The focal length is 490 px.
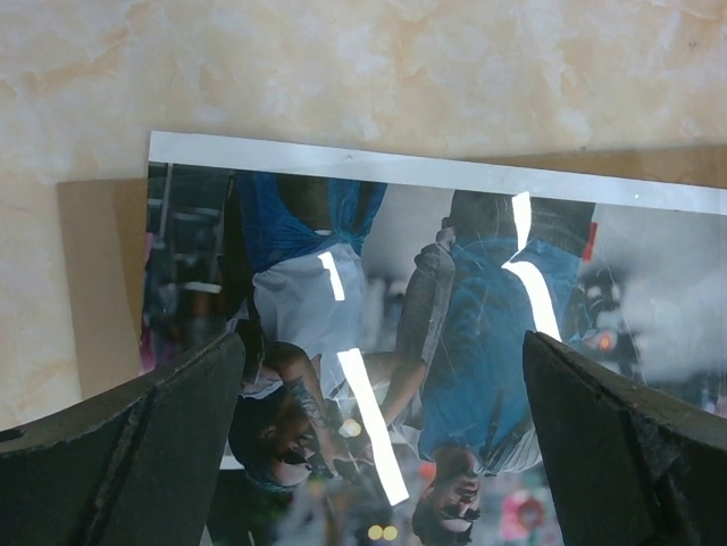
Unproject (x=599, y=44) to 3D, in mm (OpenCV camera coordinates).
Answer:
(143, -138, 290)

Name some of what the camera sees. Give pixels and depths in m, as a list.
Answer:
- backing board (94, 284): 0.257 m

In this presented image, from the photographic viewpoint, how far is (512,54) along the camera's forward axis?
0.928 ft

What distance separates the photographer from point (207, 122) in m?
0.262

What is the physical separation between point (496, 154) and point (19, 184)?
0.837ft

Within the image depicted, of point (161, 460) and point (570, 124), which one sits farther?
point (570, 124)

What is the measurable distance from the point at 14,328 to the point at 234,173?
137 millimetres

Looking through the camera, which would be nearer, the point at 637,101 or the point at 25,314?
the point at 25,314

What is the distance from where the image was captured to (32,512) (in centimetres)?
6.2

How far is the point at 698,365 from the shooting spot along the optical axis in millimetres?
304

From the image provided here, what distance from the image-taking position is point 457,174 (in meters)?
0.278

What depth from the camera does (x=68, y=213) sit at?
0.253 meters

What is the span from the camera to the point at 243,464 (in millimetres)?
270

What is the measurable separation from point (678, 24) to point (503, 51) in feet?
0.389

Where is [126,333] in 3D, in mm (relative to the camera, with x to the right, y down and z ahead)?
(-124, 32, 260)

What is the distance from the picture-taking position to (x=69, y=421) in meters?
0.081

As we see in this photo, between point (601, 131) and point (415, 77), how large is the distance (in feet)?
0.391
